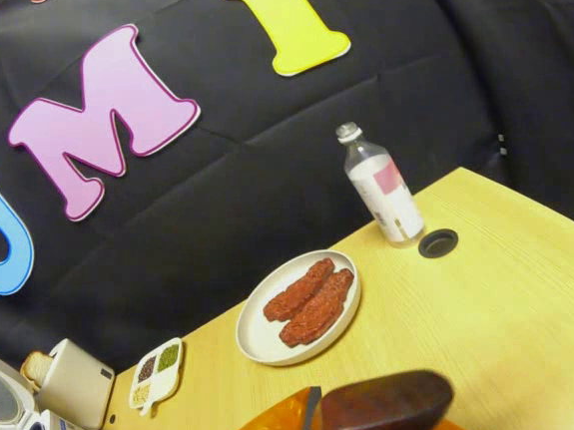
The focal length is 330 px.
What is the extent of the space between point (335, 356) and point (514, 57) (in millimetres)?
731

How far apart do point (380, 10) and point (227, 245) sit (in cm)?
65.0

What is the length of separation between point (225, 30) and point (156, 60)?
5.55 inches

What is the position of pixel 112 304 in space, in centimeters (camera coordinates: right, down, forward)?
(-40.8, 21.4, 63.0)

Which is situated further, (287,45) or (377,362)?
(287,45)

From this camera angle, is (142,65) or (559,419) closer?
(559,419)

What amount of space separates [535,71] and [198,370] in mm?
913

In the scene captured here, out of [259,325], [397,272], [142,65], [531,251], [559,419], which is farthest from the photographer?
[142,65]

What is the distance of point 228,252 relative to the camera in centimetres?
63.7

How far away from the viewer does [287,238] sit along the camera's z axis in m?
0.65

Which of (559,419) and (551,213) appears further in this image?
(551,213)

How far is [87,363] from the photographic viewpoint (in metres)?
0.56

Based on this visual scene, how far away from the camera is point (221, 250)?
0.63 metres

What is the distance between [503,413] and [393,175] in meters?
0.32

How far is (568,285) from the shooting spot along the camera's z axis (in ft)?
0.66

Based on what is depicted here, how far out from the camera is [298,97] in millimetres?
570

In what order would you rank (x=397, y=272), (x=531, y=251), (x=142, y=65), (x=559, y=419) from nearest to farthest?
(x=559, y=419)
(x=531, y=251)
(x=397, y=272)
(x=142, y=65)

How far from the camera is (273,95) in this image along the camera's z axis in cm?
56.3

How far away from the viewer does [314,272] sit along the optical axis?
1.490ft

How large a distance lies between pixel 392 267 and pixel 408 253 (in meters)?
0.03

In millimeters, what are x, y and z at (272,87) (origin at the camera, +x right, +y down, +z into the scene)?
(-36, -270, 558)

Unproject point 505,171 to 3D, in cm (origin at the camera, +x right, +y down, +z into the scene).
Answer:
(55.6, -14.7, 68.9)

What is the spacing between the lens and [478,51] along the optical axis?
547 millimetres
